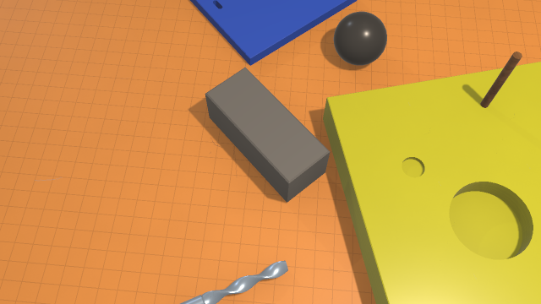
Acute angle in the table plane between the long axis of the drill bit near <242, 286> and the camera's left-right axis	24 deg
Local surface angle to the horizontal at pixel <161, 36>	0 deg
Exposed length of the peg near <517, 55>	54 millimeters
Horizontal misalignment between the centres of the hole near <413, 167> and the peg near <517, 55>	72 millimeters
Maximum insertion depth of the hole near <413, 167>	3 millimeters
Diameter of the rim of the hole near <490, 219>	51 millimeters
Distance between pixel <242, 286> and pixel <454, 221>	141 millimeters
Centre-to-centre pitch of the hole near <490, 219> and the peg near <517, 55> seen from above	84 millimeters
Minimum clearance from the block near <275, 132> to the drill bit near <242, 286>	42 millimeters
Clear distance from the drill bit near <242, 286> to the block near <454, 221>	49 millimeters
